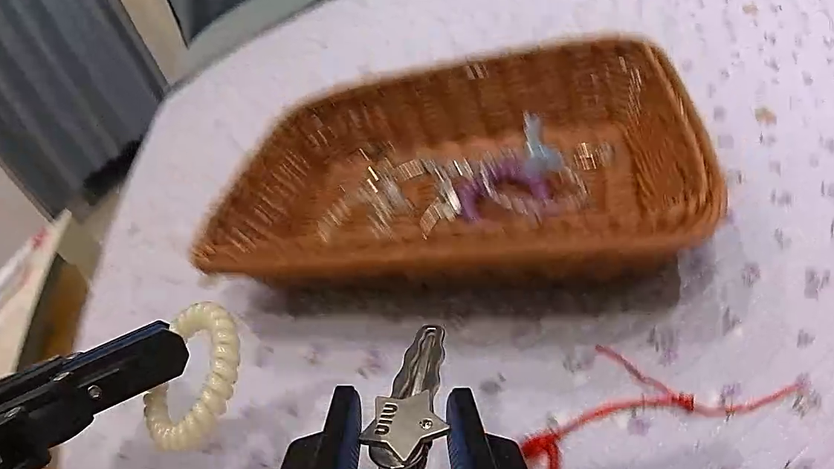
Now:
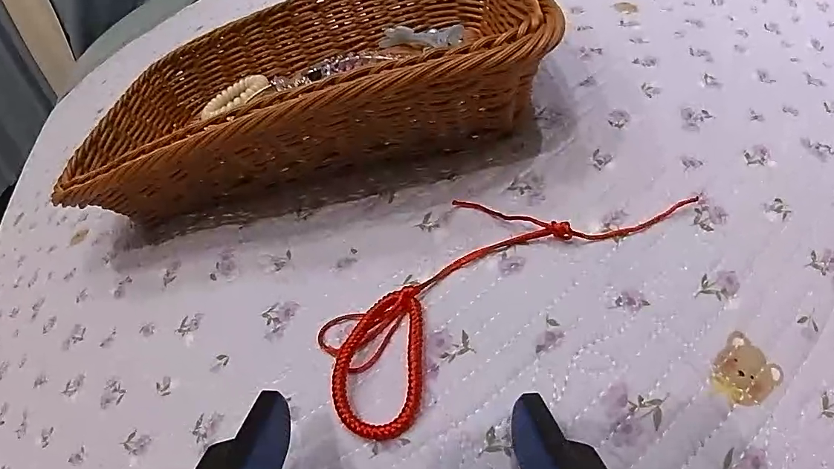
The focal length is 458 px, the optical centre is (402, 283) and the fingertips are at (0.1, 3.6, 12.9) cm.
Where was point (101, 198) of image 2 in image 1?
[242, 270]
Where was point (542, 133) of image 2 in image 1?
[681, 278]
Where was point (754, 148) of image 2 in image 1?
out of view
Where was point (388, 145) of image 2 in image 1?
[541, 275]
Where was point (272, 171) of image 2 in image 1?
[425, 277]
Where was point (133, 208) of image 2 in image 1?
[274, 279]
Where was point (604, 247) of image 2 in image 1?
[717, 421]
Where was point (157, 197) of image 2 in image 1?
[301, 277]
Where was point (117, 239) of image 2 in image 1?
[254, 297]
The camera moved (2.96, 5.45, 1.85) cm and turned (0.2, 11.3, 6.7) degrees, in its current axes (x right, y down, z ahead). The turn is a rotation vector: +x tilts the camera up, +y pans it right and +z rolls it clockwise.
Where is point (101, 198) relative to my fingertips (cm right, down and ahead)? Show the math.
Match in image 1: (242, 270)
Lens distortion: too large to triangulate
Depth by eye: about 20.3 cm
Right of the camera: about -16.1 cm
Down from the camera: about -4.6 cm
Offset = (right, down, depth) - fingertips = (-16.1, -4.6, 20.3) - (0.1, 3.6, 12.9) = (-16.2, -8.2, 7.4) cm
Between the fingers? no
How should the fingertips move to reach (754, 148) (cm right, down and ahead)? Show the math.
Match in image 1: out of view, so can't triangulate
Depth by eye: about 14.8 cm
Right of the camera: about 15.3 cm
Down from the camera: about -5.9 cm
Offset = (right, down, depth) - fingertips = (15.3, -5.9, 14.8) - (0.1, 3.6, 12.9) = (15.2, -9.5, 1.9) cm
Between the fingers? no
